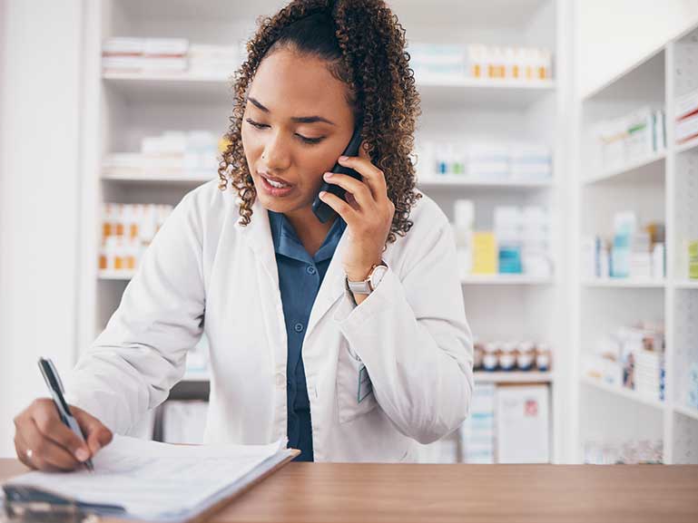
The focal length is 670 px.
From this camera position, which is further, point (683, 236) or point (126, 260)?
point (126, 260)

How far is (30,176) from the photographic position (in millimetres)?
3007

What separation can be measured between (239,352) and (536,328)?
2.32 meters

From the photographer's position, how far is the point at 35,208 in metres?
3.01

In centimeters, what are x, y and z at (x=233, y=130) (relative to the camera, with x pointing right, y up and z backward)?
(-28, 31, -162)

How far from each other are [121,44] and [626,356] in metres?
2.61

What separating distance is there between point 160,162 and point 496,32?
190cm

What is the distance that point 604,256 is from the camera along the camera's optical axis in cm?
291

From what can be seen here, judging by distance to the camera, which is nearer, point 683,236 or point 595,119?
point 683,236

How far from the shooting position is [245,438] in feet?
4.67

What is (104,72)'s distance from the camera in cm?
306

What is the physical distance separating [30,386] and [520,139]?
2.69 metres

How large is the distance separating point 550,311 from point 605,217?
510 mm

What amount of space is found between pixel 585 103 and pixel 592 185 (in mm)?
382

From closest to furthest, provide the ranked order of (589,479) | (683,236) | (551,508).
(551,508), (589,479), (683,236)

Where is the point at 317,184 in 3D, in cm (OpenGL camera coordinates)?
(-6, 15, -135)

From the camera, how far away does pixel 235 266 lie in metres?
1.45

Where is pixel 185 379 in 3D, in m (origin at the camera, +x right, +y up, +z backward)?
(-0.76, -0.55, -3.15)

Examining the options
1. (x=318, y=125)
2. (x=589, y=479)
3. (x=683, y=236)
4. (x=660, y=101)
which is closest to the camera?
(x=589, y=479)

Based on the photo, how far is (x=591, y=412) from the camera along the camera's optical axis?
307 cm

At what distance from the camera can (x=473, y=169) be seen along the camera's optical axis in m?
3.16

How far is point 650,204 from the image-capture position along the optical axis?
122 inches

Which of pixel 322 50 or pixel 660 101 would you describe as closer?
pixel 322 50
